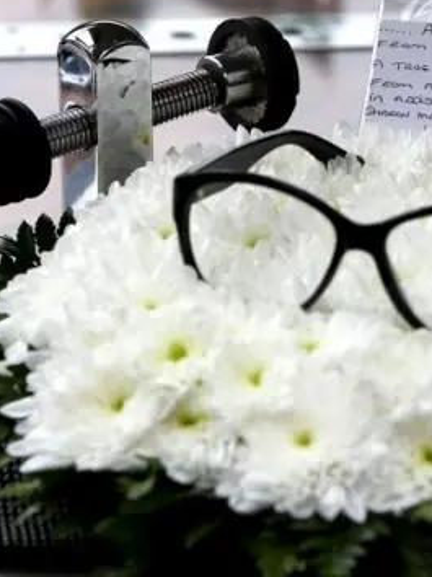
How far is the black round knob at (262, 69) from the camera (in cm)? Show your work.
Opposite edges: (252, 16), (252, 128)
Actual size ≈ 4.9 cm
Size in pixels = 128 − 16 = 112 px
Focal length ≈ 4690 px
Distance = focal length × actual size / size in pixels = 4690 × 4.9 / 112 = 205.2 cm
